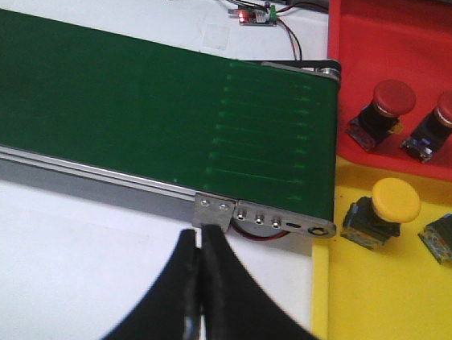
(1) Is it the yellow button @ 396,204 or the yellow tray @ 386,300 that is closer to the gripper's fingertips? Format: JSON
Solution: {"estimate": "yellow button"}
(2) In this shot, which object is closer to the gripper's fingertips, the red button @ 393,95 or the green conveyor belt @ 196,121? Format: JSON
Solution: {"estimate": "green conveyor belt"}
